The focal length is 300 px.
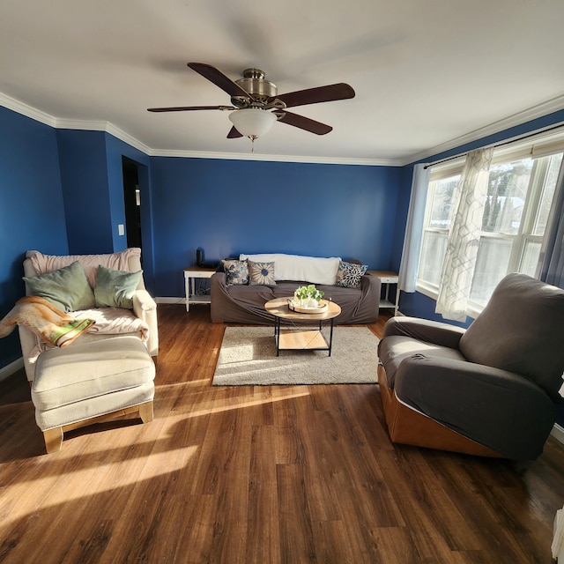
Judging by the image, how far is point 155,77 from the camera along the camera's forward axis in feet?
6.27

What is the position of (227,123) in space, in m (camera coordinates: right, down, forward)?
(-0.52, -1.51, 2.83)

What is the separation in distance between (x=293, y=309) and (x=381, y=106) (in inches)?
74.5

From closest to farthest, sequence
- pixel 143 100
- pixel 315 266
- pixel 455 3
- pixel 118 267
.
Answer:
pixel 455 3 → pixel 143 100 → pixel 118 267 → pixel 315 266

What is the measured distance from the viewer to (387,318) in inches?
169

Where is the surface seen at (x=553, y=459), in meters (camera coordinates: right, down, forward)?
(1.67, 1.09, 1.82)

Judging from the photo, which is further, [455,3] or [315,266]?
[315,266]

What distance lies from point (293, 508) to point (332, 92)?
2.09 meters

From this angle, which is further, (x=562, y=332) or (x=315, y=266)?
(x=315, y=266)

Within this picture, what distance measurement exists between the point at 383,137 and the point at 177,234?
3.09 meters

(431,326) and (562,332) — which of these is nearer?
(562,332)

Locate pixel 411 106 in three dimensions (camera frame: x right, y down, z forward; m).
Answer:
(1.00, -1.36, 2.29)

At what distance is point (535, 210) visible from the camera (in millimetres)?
2410

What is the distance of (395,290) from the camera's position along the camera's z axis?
4.59 m

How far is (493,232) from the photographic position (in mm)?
2836

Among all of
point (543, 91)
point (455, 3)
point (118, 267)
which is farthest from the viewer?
point (118, 267)

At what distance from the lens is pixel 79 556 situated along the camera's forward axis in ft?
4.00

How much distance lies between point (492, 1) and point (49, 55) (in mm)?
2215

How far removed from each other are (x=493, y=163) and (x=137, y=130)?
12.0 ft

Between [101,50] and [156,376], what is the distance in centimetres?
231

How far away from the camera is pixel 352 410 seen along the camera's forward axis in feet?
7.27

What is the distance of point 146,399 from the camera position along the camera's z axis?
1.96 meters

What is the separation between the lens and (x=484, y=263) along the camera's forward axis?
292 centimetres
